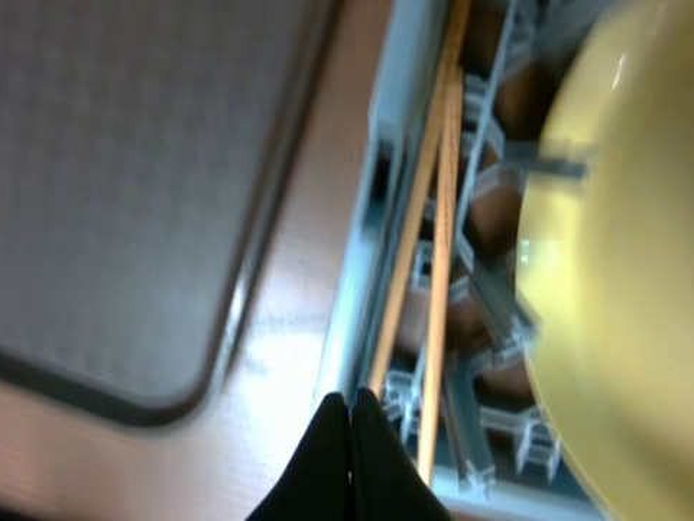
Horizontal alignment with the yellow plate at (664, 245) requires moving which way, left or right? Hmm, right.
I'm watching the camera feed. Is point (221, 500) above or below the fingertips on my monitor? In the picture, point (221, 500) is below the fingertips.
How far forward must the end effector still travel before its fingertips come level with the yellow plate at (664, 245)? Approx. 11.1 centimeters.
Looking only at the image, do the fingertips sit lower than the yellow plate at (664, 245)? Yes.
